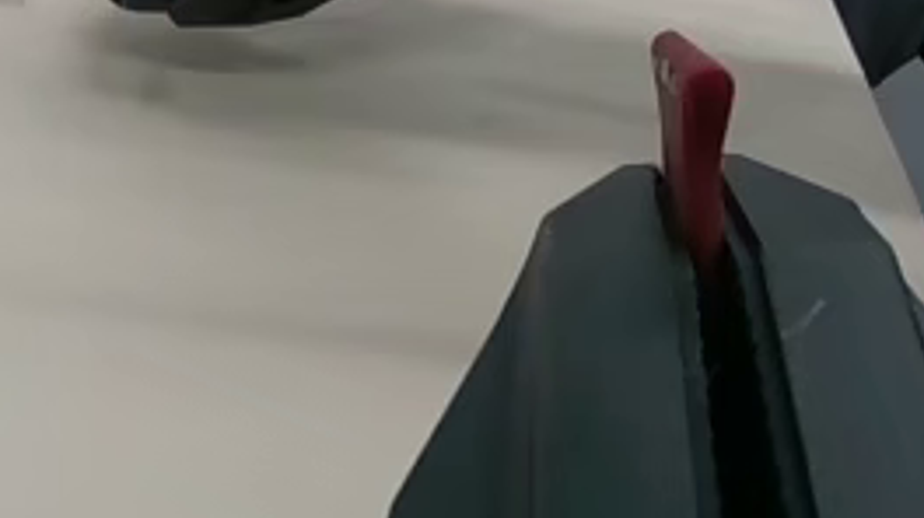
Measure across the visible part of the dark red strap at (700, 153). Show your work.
Actual size: about 1.3 cm
Endpoints: (691, 45), (710, 261)
Size in the image = sqrt((710 - 691)^2 + (261 - 45)^2) = 217 px
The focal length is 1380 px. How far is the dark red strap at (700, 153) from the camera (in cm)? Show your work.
Distance from the camera = focal length * actual size / size in the image = 1380 * 1.3 / 217 = 8.3 cm
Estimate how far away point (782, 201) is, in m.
0.08
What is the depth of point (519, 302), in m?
0.08
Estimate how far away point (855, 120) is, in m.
0.41
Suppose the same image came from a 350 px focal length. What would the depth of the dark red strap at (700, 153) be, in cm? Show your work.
Distance from the camera = focal length * actual size / size in the image = 350 * 1.3 / 217 = 2.1 cm
